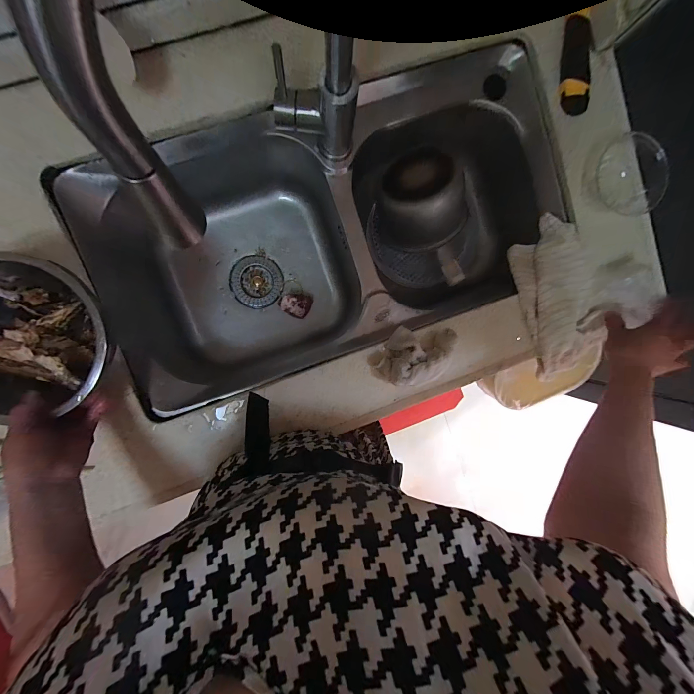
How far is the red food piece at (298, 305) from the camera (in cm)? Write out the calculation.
Endpoints: (279, 303), (313, 303)
Physical size ≈ 7.2 cm
Size in pixels = 313 − 279 = 34 px
Focal length ≈ 300 px
Distance from the camera = focal length × physical size / size in pixels = 300 × 7.2 / 34 = 63.5 cm
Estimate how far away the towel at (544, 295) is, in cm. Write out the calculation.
Endpoints: (540, 218), (578, 357)
Physical size ≈ 24.1 cm
Size in pixels = √((578 − 540)² + (357 − 218)²) = 144 px
Distance from the camera = focal length × physical size / size in pixels = 300 × 24.1 / 144 = 50.2 cm
